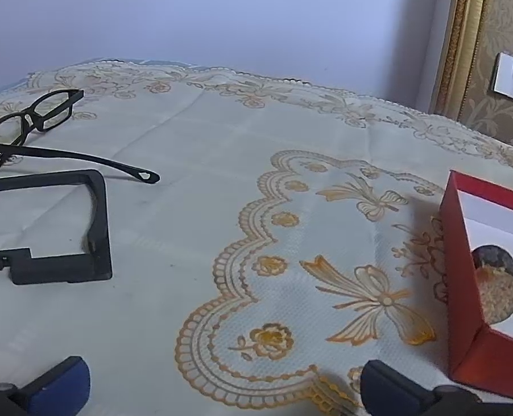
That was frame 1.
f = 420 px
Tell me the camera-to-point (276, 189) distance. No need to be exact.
0.31 meters
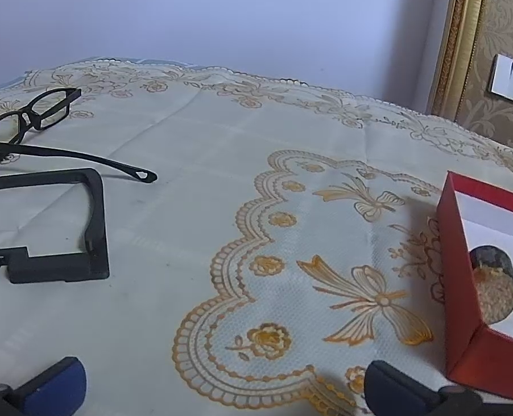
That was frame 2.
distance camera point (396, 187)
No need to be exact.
0.35 meters
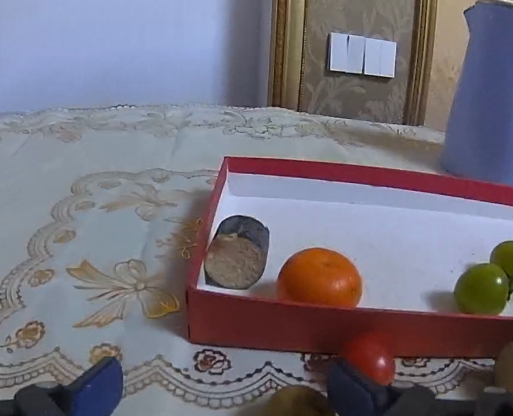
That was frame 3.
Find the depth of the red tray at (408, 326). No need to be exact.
0.19 meters
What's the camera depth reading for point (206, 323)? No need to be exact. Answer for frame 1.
0.18 meters
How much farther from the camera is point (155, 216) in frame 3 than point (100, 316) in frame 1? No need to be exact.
0.14 meters
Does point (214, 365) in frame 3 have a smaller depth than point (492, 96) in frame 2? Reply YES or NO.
YES
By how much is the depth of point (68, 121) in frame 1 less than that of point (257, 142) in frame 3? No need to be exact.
0.11 meters
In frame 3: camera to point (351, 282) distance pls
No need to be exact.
0.21 meters
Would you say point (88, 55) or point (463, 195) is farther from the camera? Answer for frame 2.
Point (88, 55)
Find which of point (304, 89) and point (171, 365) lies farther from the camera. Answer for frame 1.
Point (304, 89)
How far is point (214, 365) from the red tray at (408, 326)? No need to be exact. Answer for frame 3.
0.09 meters
